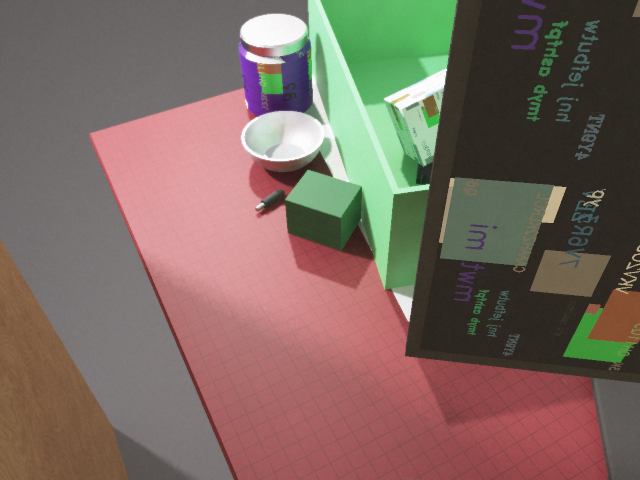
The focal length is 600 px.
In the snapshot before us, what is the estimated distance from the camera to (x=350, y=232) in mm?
600

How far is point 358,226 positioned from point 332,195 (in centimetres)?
5.4

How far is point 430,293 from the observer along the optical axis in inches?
14.10

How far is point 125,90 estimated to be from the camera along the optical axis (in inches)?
79.04

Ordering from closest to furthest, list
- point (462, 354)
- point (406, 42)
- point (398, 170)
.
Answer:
1. point (462, 354)
2. point (398, 170)
3. point (406, 42)

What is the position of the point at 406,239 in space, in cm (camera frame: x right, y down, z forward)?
(7.4, 0.0, 51.1)

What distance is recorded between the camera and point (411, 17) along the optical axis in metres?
0.80

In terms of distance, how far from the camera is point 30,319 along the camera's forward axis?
0.77 meters

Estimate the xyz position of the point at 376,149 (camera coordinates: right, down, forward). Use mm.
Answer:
(48, -77, 509)

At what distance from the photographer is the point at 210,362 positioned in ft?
1.66

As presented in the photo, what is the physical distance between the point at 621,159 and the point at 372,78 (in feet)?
1.85

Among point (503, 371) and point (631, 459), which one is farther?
point (503, 371)

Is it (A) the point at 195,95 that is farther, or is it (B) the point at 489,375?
(A) the point at 195,95

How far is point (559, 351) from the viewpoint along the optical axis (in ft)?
1.25

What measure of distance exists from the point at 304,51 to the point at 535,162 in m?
0.47

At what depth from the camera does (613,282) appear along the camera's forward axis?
328 millimetres

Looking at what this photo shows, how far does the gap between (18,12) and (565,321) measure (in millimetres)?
2664
